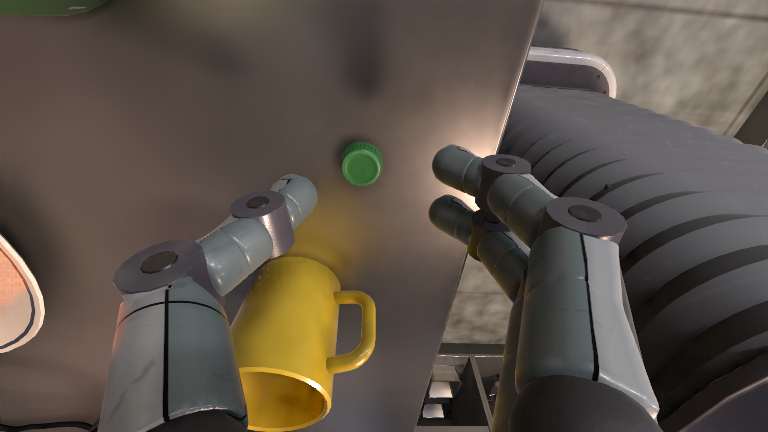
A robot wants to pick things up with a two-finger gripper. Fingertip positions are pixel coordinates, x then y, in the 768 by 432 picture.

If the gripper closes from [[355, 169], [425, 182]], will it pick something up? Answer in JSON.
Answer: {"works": false, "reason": "finger_hits_object"}

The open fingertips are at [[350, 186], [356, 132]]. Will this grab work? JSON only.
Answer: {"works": true}

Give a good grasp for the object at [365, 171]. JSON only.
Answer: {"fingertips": [[323, 157], [397, 165]]}

